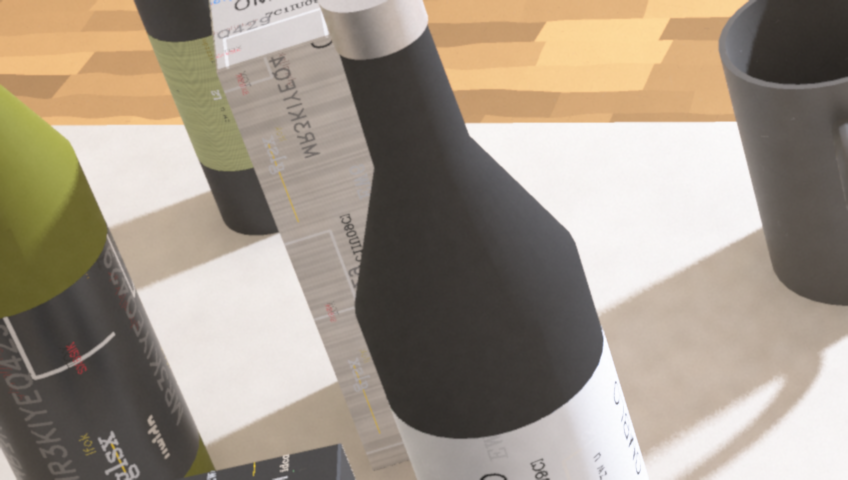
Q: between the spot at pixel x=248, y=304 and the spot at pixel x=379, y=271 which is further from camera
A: the spot at pixel x=248, y=304
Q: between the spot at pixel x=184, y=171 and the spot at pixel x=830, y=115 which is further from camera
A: the spot at pixel x=184, y=171
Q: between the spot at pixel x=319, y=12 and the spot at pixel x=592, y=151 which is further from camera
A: the spot at pixel x=592, y=151
